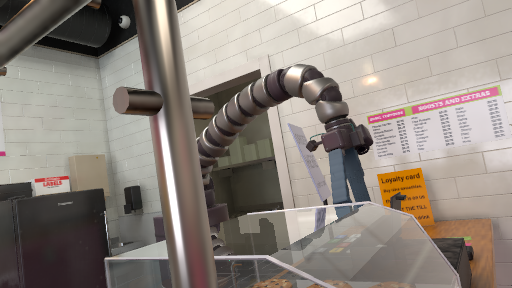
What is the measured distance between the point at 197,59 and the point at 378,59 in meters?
1.363

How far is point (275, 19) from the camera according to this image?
2252mm

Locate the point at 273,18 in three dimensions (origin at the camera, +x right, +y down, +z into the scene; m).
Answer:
(0.115, -0.824, 2.261)

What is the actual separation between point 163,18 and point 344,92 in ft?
6.255

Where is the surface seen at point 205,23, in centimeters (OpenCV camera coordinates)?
(-38.0, -90.7, 259.1)

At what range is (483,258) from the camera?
3.570 feet

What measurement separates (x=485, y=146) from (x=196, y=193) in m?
1.817

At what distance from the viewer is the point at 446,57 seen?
5.605 feet

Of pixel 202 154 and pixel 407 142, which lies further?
pixel 407 142

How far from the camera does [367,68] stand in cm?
192.5

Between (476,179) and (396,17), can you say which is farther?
(396,17)

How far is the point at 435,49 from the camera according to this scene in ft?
5.692

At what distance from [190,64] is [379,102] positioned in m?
1.482

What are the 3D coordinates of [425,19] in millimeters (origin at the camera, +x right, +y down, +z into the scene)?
(866, -636, 1759)

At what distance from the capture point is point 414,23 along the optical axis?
1788mm

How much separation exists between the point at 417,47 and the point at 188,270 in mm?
1909

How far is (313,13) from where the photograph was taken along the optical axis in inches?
82.75

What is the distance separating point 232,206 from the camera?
4621 millimetres

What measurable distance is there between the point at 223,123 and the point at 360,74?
1.116 m

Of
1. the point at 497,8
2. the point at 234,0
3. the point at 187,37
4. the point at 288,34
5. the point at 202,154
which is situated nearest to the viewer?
the point at 202,154

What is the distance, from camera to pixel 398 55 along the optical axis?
72.17 inches

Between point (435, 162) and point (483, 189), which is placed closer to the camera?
point (483, 189)

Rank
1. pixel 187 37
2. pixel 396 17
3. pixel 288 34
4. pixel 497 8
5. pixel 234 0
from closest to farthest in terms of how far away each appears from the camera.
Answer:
pixel 497 8, pixel 396 17, pixel 288 34, pixel 234 0, pixel 187 37
